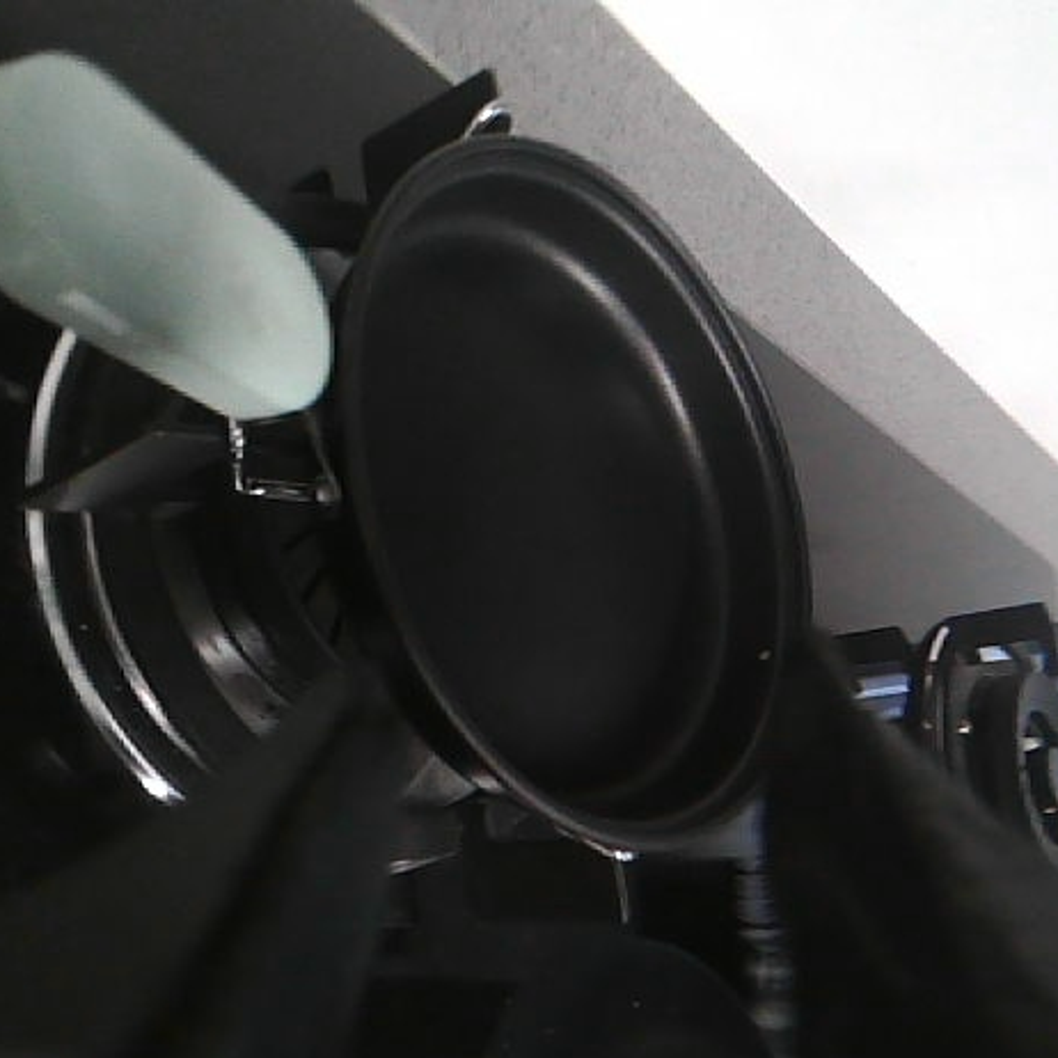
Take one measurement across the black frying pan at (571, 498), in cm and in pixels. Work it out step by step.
Actual size ≈ 15.9 cm
Opposite edges: (461, 142), (675, 841)
Size in the image = √((675 - 461)² + (841 - 142)²) = 731 px
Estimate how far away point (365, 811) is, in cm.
10.5
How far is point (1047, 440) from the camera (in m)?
0.850
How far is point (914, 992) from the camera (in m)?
0.083
